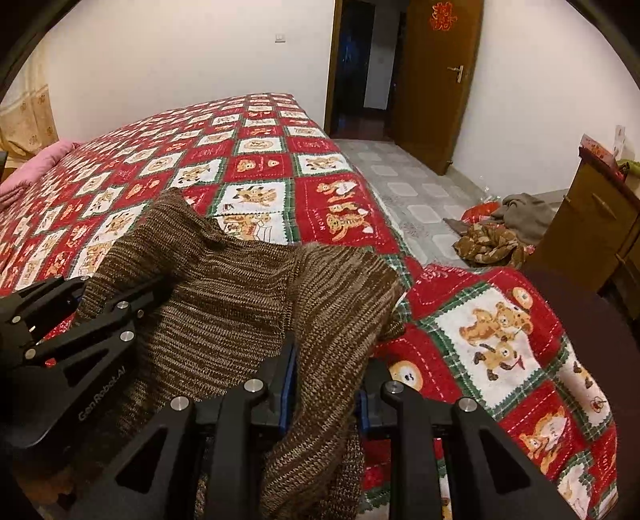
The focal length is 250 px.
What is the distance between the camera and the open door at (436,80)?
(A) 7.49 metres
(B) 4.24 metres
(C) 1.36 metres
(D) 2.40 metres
C
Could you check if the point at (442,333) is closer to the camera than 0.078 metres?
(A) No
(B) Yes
A
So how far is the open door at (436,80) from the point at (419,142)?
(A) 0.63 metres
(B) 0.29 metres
A
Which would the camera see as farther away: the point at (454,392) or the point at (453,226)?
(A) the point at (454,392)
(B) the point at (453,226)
B
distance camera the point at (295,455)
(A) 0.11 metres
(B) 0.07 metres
B
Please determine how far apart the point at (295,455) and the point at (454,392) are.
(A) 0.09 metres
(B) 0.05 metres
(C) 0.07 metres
A
